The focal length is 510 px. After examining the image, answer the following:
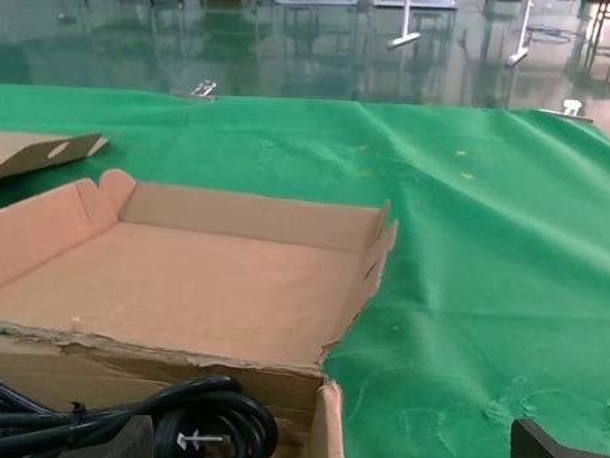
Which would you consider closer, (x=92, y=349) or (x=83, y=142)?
(x=92, y=349)

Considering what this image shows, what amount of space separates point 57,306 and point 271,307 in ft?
0.436

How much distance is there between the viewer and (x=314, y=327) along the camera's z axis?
0.307 meters

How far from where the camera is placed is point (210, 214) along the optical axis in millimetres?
448

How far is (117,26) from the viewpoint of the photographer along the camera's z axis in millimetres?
3876

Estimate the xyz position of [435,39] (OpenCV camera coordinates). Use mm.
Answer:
(903, -1314, 3492)

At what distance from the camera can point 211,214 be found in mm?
448

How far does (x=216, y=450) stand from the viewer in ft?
0.836

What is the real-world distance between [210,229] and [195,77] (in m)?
2.766

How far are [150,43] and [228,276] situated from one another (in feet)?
11.679

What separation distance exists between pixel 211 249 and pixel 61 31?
13.366 ft

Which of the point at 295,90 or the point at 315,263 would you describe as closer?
the point at 315,263

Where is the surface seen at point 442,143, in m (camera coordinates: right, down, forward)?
(0.158, -0.098, 0.581)

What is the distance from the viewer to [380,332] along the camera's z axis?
13.14 inches

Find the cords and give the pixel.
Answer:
(92, 414)

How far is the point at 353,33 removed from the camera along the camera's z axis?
11.934 feet

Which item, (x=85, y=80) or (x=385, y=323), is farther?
(x=85, y=80)

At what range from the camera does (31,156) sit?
0.451 m
